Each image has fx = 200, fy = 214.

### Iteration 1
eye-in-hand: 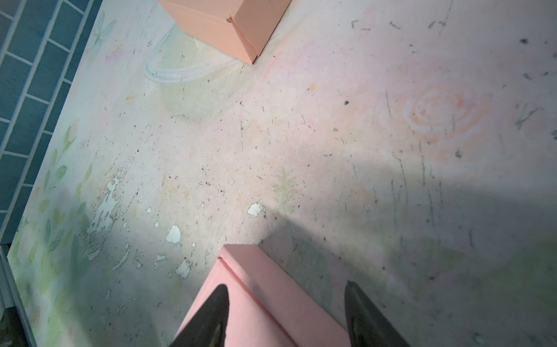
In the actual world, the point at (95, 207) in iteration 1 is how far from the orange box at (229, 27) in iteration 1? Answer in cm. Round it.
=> about 30cm

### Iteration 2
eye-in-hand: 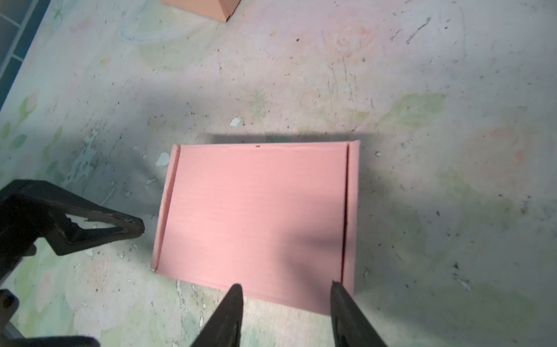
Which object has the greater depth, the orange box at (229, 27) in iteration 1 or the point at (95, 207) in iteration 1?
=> the point at (95, 207) in iteration 1

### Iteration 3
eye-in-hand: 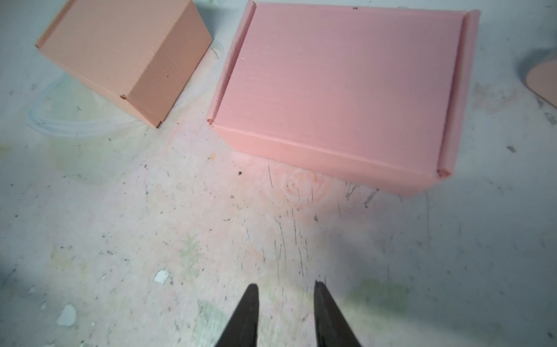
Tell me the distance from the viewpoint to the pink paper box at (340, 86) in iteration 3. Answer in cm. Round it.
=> about 13cm
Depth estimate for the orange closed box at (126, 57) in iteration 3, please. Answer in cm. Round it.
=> about 18cm
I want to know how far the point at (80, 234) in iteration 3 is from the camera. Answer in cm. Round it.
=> about 20cm
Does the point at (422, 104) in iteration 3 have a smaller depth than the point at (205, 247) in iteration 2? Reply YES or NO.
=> YES
